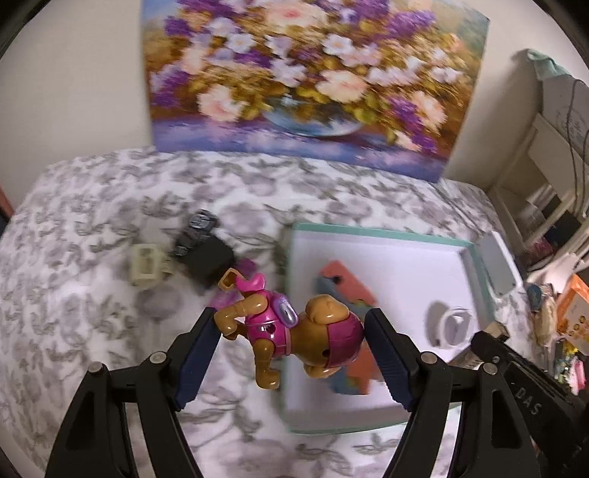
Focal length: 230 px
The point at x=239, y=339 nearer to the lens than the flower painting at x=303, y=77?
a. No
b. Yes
b. Yes

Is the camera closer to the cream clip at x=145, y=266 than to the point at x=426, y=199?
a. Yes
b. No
a. Yes

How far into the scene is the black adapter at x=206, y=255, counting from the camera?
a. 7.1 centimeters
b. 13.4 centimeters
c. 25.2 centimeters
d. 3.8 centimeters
c. 25.2 centimeters

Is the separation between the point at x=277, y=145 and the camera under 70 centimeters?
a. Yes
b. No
a. Yes

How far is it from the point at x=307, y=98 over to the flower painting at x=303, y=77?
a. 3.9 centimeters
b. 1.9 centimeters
a. 3.9 centimeters

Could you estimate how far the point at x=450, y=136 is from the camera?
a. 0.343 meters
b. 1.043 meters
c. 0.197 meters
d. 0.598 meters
a. 0.343 meters

